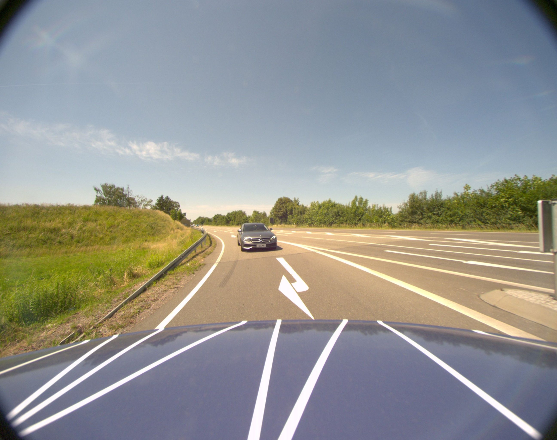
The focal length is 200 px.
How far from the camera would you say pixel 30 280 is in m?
11.8

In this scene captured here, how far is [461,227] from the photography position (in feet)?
66.6

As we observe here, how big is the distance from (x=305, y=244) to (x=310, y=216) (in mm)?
32026

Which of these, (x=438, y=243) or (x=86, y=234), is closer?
(x=438, y=243)

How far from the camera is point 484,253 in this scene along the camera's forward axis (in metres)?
8.02

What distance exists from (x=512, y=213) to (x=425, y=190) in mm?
8134

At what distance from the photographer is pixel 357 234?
20111 millimetres

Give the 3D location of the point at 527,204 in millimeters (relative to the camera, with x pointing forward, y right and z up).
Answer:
(16380, 20741, 1478)

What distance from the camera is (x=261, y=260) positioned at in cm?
830

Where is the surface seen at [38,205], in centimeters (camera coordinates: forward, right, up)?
(2978, -3677, 257)

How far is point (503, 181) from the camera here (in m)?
18.3

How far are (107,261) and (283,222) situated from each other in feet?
143

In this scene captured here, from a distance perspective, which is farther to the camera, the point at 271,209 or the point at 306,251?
the point at 271,209

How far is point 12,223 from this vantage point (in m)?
25.4

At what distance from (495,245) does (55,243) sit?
42.9 meters

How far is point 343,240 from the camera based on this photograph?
14513 millimetres

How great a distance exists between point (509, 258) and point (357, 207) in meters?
29.4

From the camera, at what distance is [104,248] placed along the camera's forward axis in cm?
2718

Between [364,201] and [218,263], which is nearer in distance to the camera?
[218,263]

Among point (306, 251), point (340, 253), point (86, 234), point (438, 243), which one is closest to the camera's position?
point (340, 253)

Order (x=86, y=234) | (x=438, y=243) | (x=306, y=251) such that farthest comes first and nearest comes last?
(x=86, y=234), (x=438, y=243), (x=306, y=251)

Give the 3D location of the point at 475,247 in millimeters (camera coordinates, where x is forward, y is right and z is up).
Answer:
(9562, 9578, -1224)

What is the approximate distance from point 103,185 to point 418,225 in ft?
321
